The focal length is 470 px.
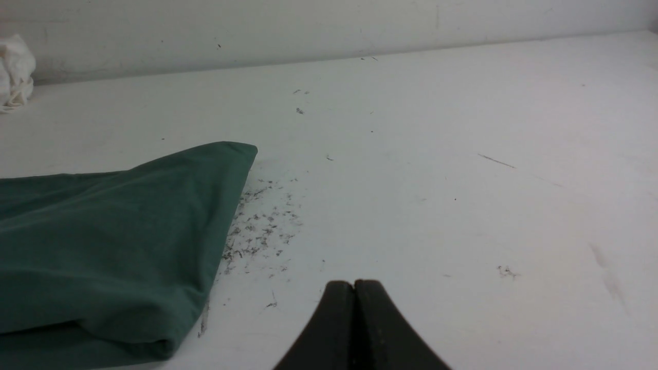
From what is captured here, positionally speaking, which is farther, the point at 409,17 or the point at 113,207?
the point at 409,17

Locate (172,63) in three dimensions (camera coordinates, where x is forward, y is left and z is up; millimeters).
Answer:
(750, 266, 208)

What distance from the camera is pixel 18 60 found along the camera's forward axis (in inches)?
26.03

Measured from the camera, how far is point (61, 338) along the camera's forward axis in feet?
0.951

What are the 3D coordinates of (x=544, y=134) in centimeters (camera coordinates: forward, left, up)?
(47.5, -20.8, 6.0)

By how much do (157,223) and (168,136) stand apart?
9.14 inches

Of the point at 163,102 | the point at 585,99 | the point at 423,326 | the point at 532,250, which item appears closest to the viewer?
the point at 423,326

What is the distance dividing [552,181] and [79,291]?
36.9 centimetres

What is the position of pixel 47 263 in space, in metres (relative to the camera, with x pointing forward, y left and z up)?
(0.309, 0.192, -0.046)

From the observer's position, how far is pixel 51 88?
2.406 ft

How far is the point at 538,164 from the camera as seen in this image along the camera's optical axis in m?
0.429

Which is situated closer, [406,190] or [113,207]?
[113,207]

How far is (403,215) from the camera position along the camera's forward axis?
38.1cm

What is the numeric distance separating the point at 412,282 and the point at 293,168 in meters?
0.194

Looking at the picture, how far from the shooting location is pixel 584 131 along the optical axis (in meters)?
0.475

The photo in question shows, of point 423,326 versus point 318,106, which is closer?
point 423,326

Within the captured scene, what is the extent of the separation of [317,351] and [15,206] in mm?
454

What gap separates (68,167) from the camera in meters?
0.503

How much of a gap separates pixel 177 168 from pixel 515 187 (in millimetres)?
288

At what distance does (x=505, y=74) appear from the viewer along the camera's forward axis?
62.2 centimetres

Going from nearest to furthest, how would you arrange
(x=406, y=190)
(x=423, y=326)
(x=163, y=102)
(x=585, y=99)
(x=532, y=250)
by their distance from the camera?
(x=423, y=326) < (x=532, y=250) < (x=406, y=190) < (x=585, y=99) < (x=163, y=102)

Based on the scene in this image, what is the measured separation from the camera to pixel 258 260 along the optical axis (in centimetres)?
35.1

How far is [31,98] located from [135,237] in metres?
0.513
